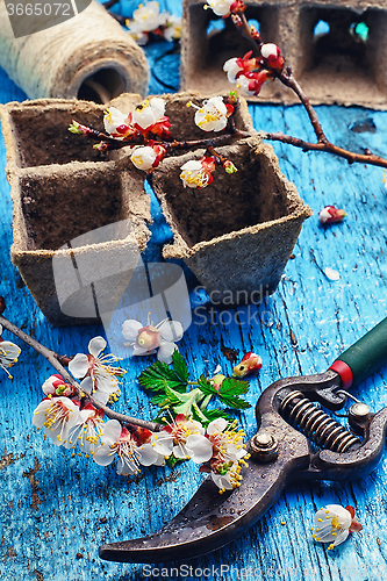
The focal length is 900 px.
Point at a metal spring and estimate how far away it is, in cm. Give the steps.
Location: (316, 423)
Endpoints: (284, 400), (349, 447)
Size in the image = √((349 - 284)² + (447 - 400)²) = 80 px
True size ≈ 3.5 cm
Distance from the camera = focal length · true size / size in the image = 900 · 3.5 / 80 = 39.4 cm
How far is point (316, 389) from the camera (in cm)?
40.5
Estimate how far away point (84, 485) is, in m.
0.399
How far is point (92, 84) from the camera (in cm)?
55.5
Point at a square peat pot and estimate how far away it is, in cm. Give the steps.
Location: (234, 222)
Endpoints: (217, 148), (249, 300)
Size in the image = √((249 - 217)² + (300 - 148)²) = 155 px
True size ≈ 7.7 cm
Distance from the camera = focal length · true size / size in the image = 900 · 7.7 / 155 = 44.7 cm
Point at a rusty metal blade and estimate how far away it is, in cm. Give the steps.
Location: (213, 514)
Endpoints: (101, 558), (308, 460)
Size in the image = √((308 - 101)² + (558 - 460)²) = 229 px
True size ≈ 9.4 cm
Distance from the camera = focal length · true size / size in the image = 900 · 9.4 / 229 = 36.9 cm
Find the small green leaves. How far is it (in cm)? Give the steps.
Location: (195, 397)
Endpoints: (138, 378), (249, 404)
Size in the image = √((249 - 138)² + (404 - 378)²) = 114 px
True size ≈ 5.2 cm
Distance from the camera = focal length · true size / size in the image = 900 · 5.2 / 114 = 41.1 cm
